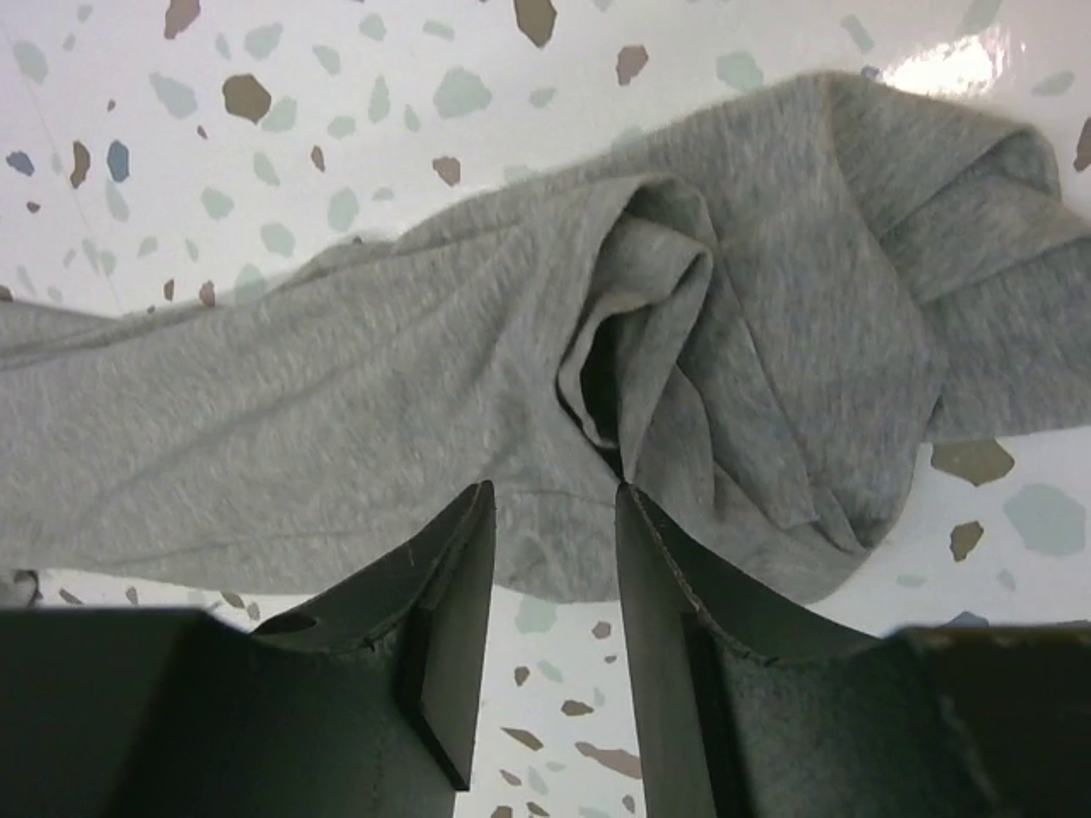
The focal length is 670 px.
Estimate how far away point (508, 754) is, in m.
0.283
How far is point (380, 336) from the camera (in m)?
0.225
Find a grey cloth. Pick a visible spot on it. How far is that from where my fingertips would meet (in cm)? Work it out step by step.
Where the fingertips would meet: at (552, 500), depth ~ 14.9 cm
Grey cloth: at (827, 276), depth ~ 17.4 cm
Forward = object depth - fingertip depth = 17.4 - 14.9 = 2.5 cm
Right of the fingertips ~ 7.1 cm
Down from the fingertips ~ -5.5 cm
Straight-line distance = sqrt(forward**2 + right**2 + down**2) = sqrt(2.5**2 + 7.1**2 + (-5.5)**2) = 9.3 cm
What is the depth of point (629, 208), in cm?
18.0
